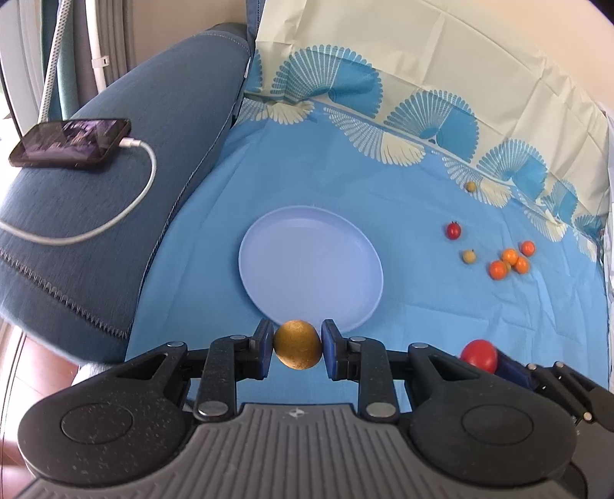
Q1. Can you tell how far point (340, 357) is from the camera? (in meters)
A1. It's roughly 0.099 m from the lens.

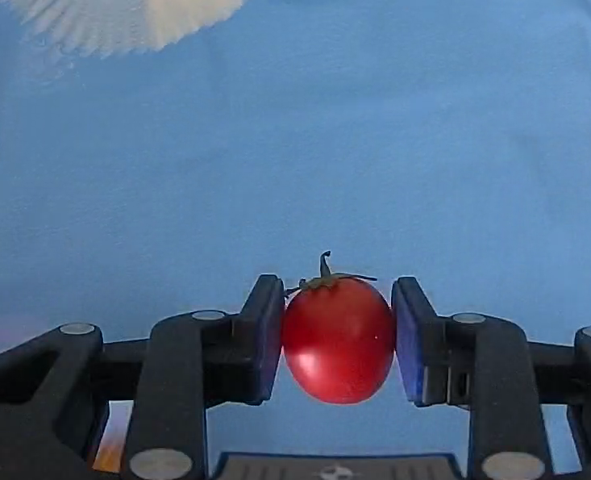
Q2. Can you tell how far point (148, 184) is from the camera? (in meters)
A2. It's roughly 0.364 m from the lens.

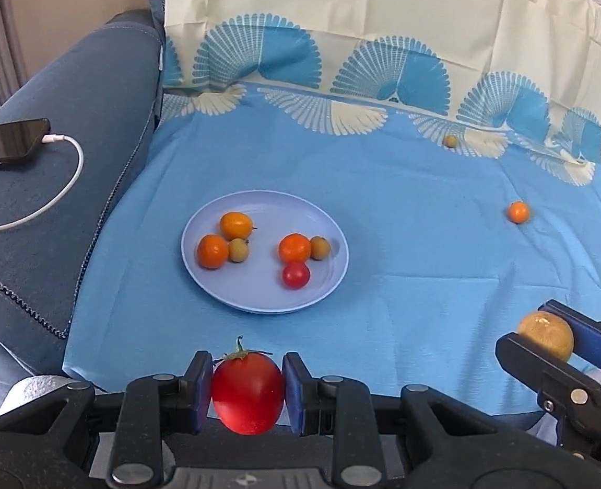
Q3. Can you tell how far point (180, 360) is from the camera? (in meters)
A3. It's roughly 0.338 m from the lens.

